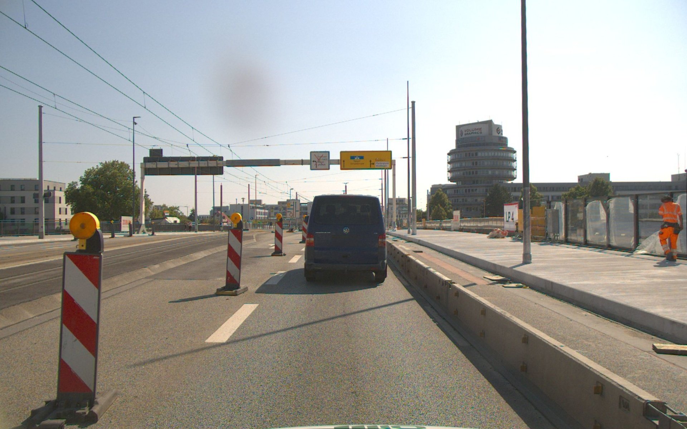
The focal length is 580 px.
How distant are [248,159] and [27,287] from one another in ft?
183

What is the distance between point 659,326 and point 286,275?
8671mm

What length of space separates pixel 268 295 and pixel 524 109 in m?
9.56

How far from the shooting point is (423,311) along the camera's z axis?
924 cm

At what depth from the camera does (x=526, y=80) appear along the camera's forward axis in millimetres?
16450

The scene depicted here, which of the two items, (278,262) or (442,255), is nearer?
(278,262)

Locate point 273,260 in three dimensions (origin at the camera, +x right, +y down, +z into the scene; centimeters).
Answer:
(-248, 156, 1904)

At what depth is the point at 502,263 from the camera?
16313 millimetres

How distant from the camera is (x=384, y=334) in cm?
753

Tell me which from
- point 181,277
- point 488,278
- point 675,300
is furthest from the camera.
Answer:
point 488,278

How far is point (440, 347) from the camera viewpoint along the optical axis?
6733 millimetres

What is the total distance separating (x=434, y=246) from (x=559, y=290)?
16.4 m

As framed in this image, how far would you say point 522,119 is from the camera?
53.7 feet

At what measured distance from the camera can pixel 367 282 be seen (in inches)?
515

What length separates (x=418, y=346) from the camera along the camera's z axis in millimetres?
6796

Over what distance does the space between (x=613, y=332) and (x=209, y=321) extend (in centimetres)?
572

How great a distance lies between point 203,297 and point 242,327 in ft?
9.74

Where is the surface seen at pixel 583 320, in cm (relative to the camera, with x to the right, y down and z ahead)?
(370, 165, 912)

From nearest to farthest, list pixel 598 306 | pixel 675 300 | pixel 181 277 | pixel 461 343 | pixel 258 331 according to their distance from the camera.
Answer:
pixel 461 343 → pixel 258 331 → pixel 675 300 → pixel 598 306 → pixel 181 277

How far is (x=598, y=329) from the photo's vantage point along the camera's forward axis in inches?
310

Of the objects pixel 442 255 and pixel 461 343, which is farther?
pixel 442 255

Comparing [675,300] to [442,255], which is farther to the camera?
[442,255]

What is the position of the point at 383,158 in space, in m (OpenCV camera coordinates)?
(3.83, -5.63, 64.95)
